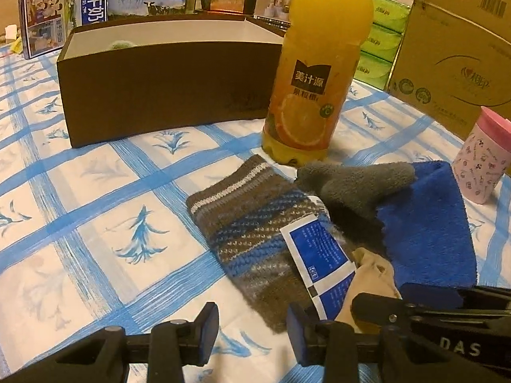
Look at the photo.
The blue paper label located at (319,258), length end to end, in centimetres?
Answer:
6.9
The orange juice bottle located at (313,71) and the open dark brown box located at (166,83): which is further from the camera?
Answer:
open dark brown box
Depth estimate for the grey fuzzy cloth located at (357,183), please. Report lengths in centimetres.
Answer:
24.0
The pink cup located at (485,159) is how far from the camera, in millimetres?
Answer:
337
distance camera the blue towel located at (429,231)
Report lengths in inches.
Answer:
9.5
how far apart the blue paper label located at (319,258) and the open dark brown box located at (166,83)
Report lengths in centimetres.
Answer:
26.7
